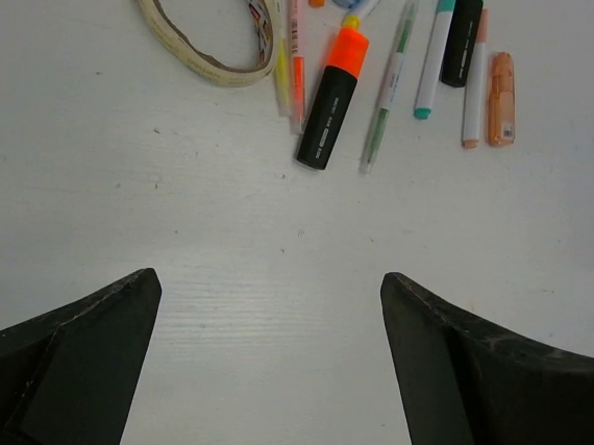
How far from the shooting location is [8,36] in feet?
0.748

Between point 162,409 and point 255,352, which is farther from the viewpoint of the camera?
point 255,352

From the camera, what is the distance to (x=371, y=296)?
0.346 meters

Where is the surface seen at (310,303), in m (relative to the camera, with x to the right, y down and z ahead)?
(0.010, 0.064, 0.321)

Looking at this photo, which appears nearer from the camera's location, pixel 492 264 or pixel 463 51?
pixel 463 51

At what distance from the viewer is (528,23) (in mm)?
411

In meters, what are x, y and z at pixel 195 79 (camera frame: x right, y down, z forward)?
(-0.068, -0.096, 0.274)

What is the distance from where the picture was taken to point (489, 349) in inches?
3.04

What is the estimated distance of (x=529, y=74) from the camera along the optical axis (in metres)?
0.415

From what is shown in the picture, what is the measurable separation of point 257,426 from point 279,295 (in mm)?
102

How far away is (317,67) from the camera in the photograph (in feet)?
1.028

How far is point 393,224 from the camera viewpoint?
35.2cm

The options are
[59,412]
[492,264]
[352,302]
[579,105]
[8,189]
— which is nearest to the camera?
[59,412]

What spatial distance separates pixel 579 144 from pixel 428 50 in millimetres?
228

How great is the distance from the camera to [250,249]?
29.8 centimetres

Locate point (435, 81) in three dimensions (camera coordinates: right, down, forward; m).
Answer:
(0.116, -0.118, 0.351)

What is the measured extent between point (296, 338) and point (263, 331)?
0.029 m

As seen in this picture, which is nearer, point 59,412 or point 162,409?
point 59,412

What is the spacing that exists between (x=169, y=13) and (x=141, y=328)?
21.8 centimetres

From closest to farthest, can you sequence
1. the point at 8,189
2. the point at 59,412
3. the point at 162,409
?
the point at 59,412
the point at 8,189
the point at 162,409

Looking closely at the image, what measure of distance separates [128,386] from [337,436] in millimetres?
267

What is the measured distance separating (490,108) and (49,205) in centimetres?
37.6

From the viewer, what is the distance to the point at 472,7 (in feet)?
1.172
